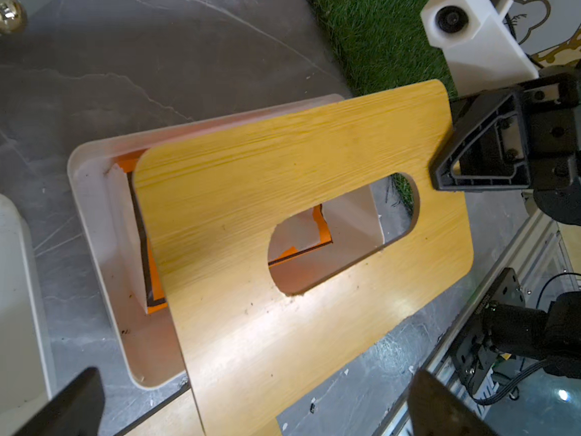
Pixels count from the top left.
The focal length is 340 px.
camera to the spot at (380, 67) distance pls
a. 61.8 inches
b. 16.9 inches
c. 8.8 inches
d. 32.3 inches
b
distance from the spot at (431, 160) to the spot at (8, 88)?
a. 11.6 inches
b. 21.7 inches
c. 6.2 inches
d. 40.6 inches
a
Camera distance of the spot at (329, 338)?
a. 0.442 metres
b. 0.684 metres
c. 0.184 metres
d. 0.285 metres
c
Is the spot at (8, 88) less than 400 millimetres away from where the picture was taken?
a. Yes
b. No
a
